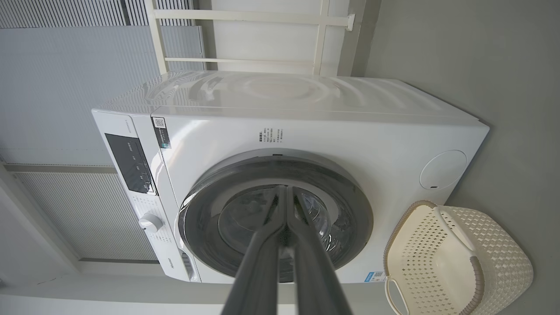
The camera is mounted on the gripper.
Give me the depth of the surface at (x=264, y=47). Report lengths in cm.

105.5

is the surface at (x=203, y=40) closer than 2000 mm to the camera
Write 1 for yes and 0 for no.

1

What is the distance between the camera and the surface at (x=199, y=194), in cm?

42.3

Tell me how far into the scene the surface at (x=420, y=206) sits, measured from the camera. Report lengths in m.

0.463

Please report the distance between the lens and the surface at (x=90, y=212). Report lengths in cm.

149.5

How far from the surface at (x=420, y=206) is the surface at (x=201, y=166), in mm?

474

